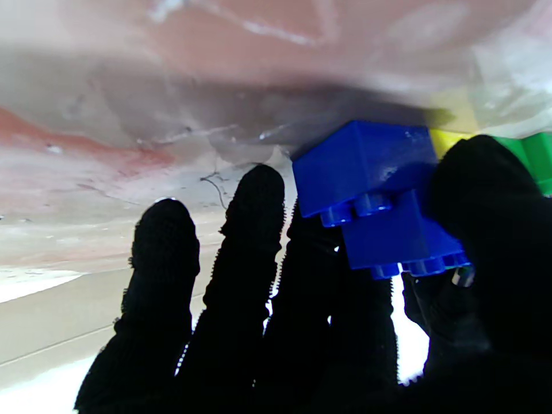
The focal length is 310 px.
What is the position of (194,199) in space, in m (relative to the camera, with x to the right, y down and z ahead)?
(-0.032, -0.003, 0.125)

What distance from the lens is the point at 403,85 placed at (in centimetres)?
6.9

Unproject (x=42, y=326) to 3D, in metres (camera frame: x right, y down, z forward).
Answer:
(-0.249, 0.128, 0.339)

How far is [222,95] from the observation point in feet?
0.203

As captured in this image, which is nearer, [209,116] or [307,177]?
[209,116]

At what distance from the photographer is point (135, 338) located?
3.59 inches

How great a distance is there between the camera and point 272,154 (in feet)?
0.296

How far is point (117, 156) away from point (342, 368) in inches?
3.39

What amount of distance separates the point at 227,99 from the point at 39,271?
29.4 cm

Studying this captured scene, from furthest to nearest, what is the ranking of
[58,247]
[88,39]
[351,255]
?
[58,247], [351,255], [88,39]

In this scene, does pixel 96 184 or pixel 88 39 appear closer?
pixel 88 39

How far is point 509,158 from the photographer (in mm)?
70

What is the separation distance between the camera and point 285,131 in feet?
0.268

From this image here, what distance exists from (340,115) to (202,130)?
1.33 inches

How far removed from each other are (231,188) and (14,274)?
247mm

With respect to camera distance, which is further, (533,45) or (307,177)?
(307,177)

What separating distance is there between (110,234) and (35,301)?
0.257 m

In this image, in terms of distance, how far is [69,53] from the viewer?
4.6cm

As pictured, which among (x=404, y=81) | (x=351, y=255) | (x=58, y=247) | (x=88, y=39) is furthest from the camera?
(x=58, y=247)

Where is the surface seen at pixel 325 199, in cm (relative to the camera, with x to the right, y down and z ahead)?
(1.4, -0.2, 8.7)

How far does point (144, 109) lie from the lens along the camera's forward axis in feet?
0.203

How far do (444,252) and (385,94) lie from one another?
4.1 centimetres

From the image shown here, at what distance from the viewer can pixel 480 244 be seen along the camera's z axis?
6.2 centimetres
